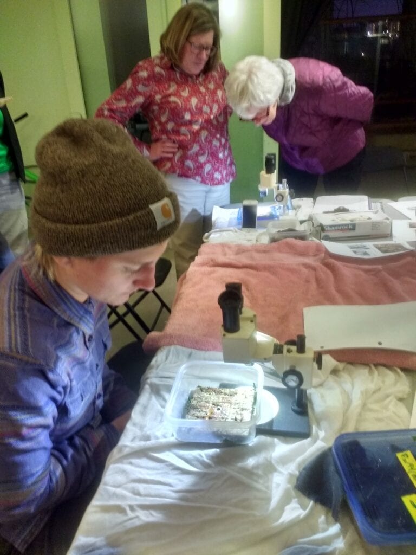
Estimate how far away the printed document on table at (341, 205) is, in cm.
211.9
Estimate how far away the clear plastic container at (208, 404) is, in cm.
90.4
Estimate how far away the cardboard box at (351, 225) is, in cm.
177.8
